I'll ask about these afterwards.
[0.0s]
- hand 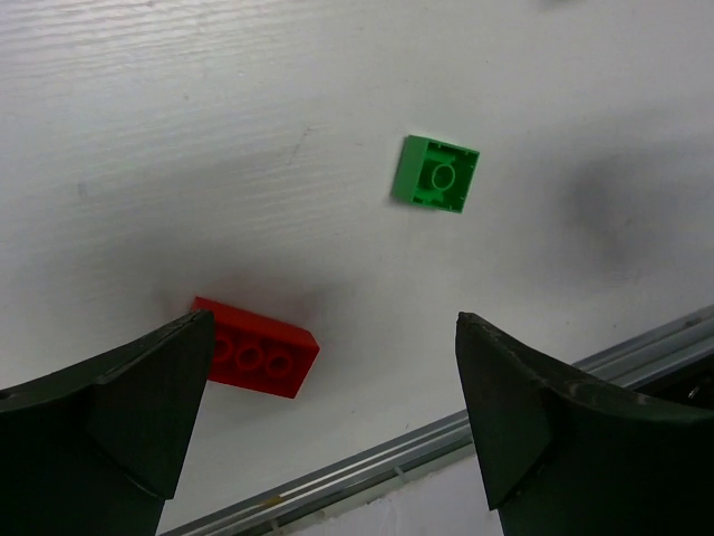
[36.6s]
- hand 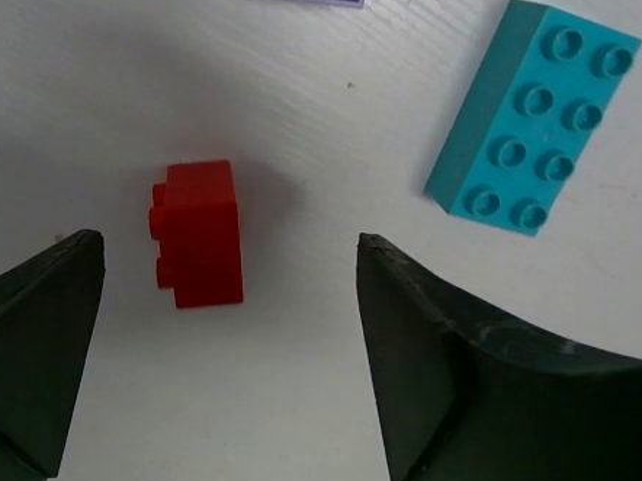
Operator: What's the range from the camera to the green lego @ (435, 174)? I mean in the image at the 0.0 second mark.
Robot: 219 millimetres
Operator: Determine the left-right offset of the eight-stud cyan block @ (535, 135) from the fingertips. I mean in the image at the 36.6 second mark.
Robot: 87 millimetres right
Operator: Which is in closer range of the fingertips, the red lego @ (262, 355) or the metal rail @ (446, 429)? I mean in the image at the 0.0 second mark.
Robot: The red lego
